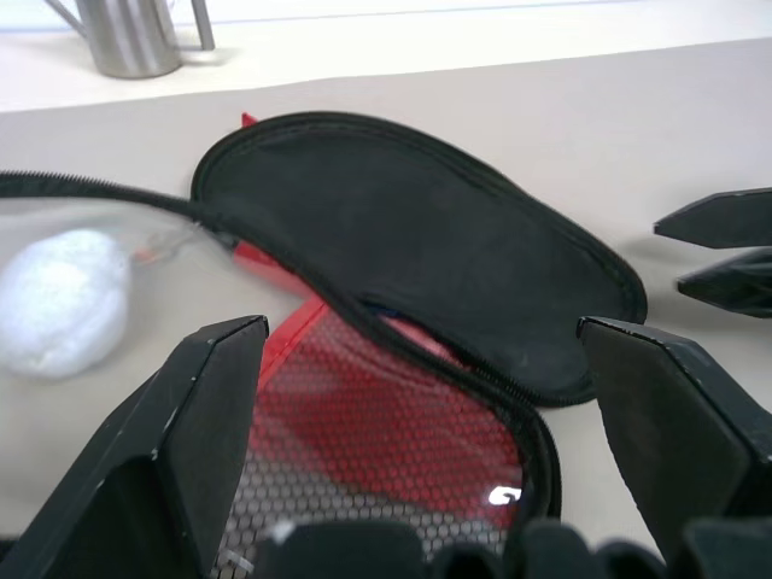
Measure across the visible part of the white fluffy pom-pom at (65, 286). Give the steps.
Physical span ~ 5.9 cm
Edges: (65, 233), (65, 376)
Span in pixels = 376 - 233 = 143 px
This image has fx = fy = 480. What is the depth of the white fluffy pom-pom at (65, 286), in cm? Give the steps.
Distance = focal length * physical span / span in pixels = 480 * 5.9 / 143 = 19.8 cm
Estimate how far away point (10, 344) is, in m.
0.176
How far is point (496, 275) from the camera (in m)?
0.242
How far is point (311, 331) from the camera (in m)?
0.196
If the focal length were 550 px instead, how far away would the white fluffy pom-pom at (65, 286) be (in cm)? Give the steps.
Distance = focal length * physical span / span in pixels = 550 * 5.9 / 143 = 22.7 cm
